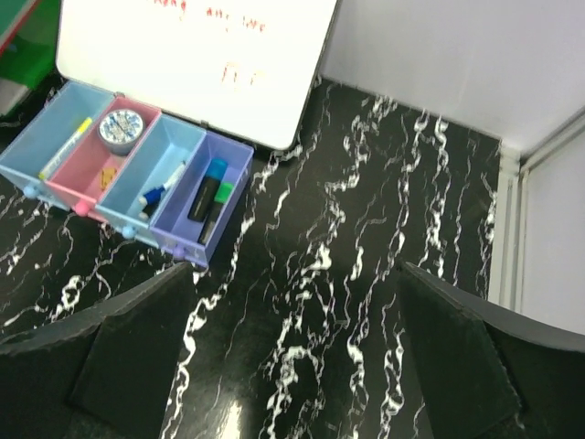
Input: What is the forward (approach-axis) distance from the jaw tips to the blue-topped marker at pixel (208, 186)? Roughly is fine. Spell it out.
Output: thirty-one centimetres
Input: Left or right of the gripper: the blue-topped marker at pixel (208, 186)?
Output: left
